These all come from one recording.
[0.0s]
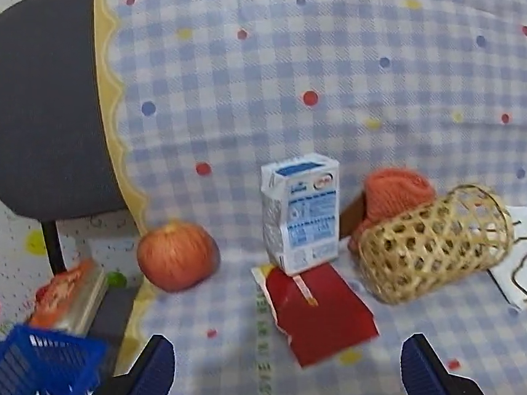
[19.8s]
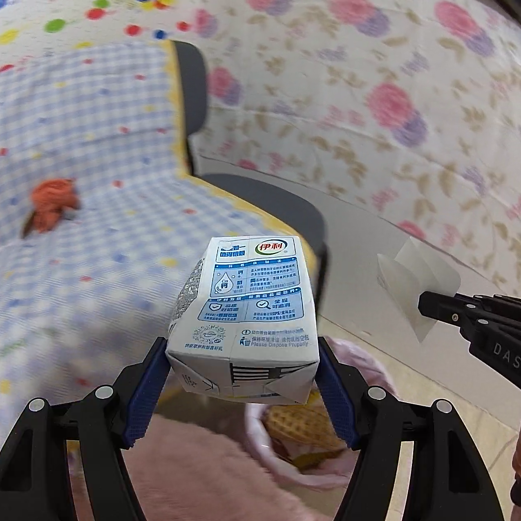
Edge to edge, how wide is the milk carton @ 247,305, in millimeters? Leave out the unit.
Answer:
70
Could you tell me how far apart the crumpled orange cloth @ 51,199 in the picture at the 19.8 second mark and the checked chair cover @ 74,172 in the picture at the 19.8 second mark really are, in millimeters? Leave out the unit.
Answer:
102
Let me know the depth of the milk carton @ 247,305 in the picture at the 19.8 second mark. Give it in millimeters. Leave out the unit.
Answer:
126
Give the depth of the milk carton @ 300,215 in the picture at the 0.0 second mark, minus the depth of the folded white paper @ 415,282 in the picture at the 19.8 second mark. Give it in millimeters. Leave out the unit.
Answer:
206
